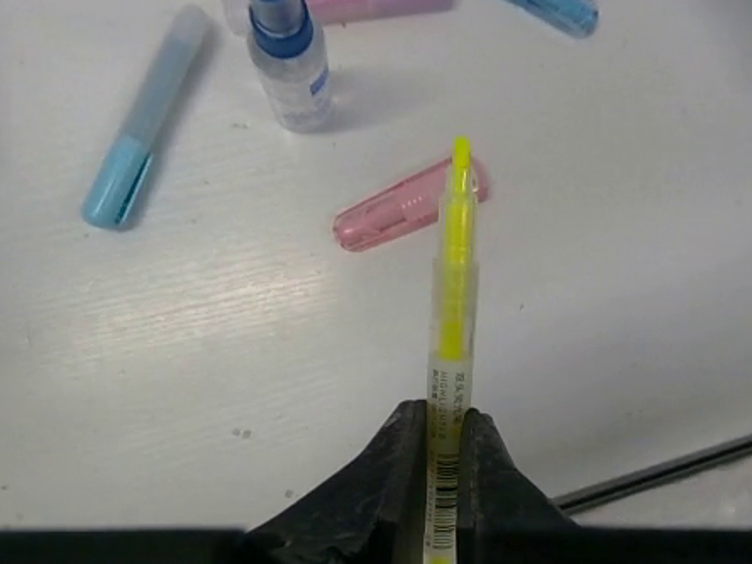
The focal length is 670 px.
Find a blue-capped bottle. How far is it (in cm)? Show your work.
Location: (287, 41)
Edge pixels: (250, 48), (324, 38)
Size in the image = sqrt((324 - 250)**2 + (48 - 38)**2) = 75 px
Real size ~ 3.0 cm
Distance from the camera = focal length * real size / size in the image = 670 * 3.0 / 75 = 26.8 cm
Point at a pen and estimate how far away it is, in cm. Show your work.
Location: (117, 188)
Edge pixels: (99, 225), (200, 9)
Size in the image = sqrt((200 - 99)**2 + (225 - 9)**2) = 238 px
Real size ~ 12.1 cm
Distance from the camera = focal length * real size / size in the image = 670 * 12.1 / 238 = 34.1 cm
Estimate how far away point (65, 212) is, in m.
0.331
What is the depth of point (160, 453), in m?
0.342
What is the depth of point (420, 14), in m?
0.359
